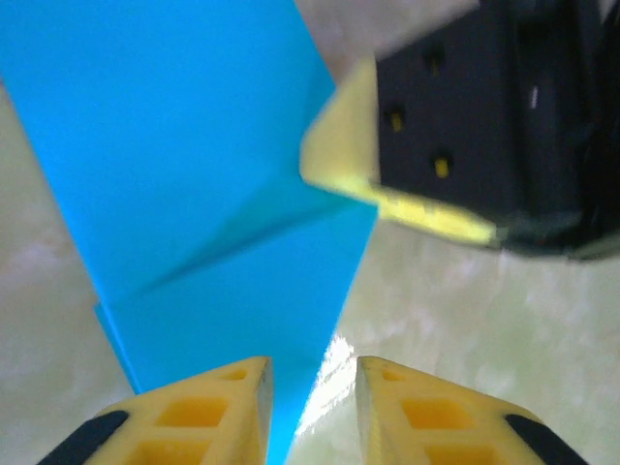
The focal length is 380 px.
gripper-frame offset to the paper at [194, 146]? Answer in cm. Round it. 4 centimetres left, 3 centimetres up and 6 centimetres forward
